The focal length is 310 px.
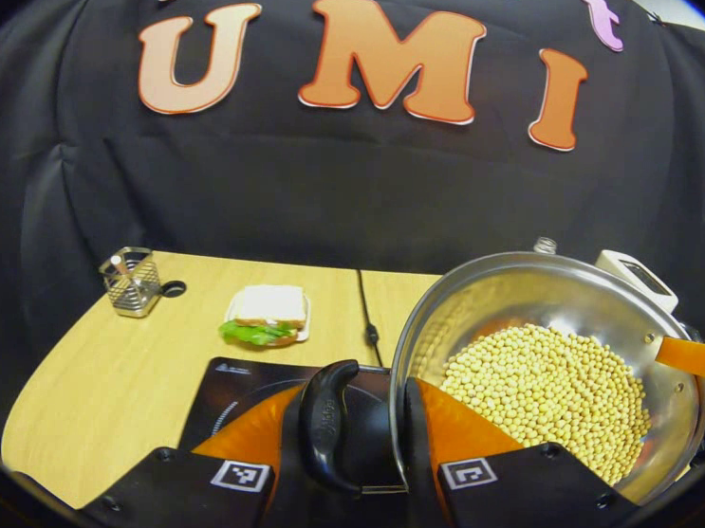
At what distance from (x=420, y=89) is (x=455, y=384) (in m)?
0.610

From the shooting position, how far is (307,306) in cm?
51.7

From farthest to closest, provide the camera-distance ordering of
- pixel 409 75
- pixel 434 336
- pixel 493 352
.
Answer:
1. pixel 409 75
2. pixel 493 352
3. pixel 434 336

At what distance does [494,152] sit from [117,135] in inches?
38.08

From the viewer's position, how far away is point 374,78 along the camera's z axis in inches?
20.02

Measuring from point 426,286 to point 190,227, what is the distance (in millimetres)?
609

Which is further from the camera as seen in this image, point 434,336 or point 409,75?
point 409,75

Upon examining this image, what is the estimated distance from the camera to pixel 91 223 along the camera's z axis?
623 millimetres

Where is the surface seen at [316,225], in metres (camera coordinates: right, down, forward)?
(-0.084, -0.103, 0.699)

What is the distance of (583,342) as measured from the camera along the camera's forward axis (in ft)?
0.654

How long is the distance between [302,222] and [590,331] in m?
0.619

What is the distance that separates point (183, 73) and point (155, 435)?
0.786 m

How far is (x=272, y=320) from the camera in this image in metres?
0.427

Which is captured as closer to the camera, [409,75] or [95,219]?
[409,75]

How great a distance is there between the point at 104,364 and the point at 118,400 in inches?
3.25

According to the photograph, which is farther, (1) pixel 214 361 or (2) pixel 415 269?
(2) pixel 415 269

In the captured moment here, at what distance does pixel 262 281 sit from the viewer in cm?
58.8

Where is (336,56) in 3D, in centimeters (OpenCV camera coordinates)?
(-3.2, -47.9, 48.1)

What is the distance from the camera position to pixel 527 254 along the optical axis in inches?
8.12

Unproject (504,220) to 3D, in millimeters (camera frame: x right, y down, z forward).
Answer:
(387, -122, 696)

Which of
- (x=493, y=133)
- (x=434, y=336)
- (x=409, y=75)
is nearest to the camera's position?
(x=434, y=336)

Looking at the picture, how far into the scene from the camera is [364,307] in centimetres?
54.0

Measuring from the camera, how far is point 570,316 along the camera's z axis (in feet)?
0.695
